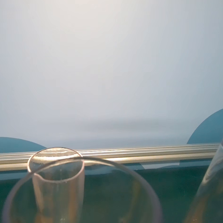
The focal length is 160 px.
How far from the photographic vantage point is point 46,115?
0.359 meters

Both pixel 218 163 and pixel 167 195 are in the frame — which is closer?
pixel 218 163

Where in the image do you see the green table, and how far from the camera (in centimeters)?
(175,182), 46.7 centimeters

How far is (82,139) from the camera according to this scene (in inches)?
16.10

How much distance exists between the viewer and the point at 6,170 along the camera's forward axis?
1.049 ft

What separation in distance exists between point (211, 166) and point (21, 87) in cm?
34.3

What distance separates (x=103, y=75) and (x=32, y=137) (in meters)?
0.217

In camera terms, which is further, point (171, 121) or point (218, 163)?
point (171, 121)

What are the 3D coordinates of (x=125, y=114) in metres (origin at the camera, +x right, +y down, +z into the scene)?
(0.031, 0.012, 0.430)

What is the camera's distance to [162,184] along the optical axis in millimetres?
452

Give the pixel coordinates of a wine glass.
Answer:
(81, 215)

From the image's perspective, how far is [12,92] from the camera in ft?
1.052

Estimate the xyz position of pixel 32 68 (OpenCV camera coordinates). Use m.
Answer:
(-0.166, -0.083, 0.324)

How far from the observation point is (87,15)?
1.102 ft

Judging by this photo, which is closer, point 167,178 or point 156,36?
point 156,36

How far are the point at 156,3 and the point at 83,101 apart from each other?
22.9 cm

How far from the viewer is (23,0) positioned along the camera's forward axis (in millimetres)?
293

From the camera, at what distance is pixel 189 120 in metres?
0.502

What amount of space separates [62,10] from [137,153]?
1.141ft
